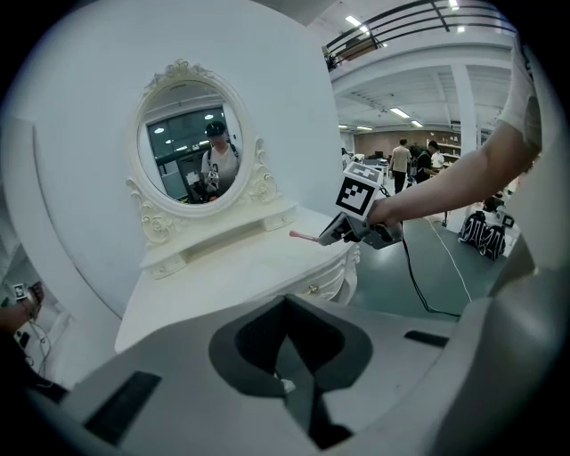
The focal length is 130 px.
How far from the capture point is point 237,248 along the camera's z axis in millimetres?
546

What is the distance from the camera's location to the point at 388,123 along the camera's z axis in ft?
11.61

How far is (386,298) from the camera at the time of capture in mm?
896

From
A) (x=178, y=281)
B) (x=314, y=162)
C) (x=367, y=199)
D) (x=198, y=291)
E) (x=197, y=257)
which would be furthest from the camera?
(x=314, y=162)

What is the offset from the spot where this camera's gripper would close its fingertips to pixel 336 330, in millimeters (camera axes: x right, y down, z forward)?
(19, -2, -54)

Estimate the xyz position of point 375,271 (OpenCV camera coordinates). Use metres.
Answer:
(0.932, 0.419, 1.168)

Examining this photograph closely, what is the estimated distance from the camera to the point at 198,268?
467 mm

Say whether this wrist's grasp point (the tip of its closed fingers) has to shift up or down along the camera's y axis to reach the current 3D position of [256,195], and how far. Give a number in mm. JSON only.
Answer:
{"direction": "up", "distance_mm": 222}

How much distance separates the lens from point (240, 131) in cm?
52.4

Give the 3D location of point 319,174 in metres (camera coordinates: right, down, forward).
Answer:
(0.233, -0.357, 0.808)

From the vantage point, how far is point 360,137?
4.59 metres

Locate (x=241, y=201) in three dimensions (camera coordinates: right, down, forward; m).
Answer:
(-0.197, -0.135, 0.622)

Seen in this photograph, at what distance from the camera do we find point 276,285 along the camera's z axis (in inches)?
13.78

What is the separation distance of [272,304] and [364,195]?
20.5cm

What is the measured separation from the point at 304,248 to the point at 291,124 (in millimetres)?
646

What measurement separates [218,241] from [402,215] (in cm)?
67.3

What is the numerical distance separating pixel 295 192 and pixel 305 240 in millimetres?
363

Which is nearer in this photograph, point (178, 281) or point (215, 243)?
point (178, 281)

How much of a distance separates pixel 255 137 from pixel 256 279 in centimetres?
58.9

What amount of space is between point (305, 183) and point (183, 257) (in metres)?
0.73

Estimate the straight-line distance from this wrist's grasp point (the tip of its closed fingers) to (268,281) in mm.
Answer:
276

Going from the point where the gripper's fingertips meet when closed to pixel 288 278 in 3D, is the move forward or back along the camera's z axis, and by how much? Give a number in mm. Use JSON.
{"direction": "forward", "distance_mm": 253}

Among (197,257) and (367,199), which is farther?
(197,257)

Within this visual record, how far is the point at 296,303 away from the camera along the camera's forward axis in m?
0.09

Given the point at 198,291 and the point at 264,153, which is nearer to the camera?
the point at 198,291

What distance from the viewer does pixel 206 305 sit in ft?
1.03

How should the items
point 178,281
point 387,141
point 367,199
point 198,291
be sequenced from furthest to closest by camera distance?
point 387,141 → point 178,281 → point 198,291 → point 367,199
